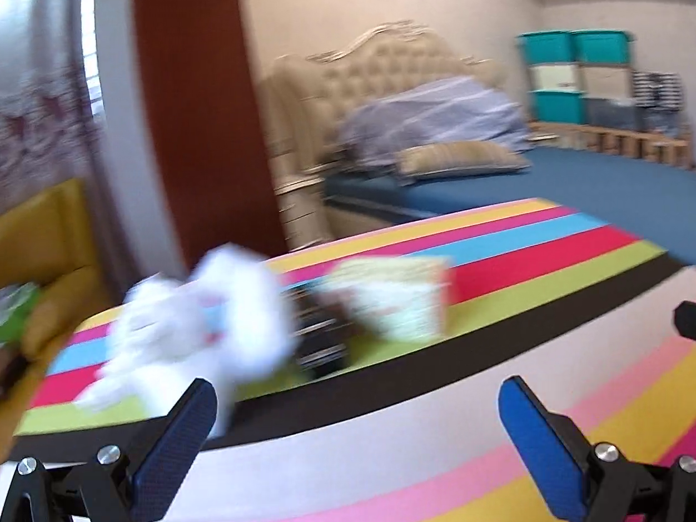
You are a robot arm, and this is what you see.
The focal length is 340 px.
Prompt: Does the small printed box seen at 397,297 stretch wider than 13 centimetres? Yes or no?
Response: No.

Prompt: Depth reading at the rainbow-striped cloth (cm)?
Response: 13.3 centimetres.

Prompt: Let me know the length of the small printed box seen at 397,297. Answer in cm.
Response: 8.4 centimetres.

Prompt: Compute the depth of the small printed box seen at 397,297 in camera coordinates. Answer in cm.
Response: 23.5 centimetres.

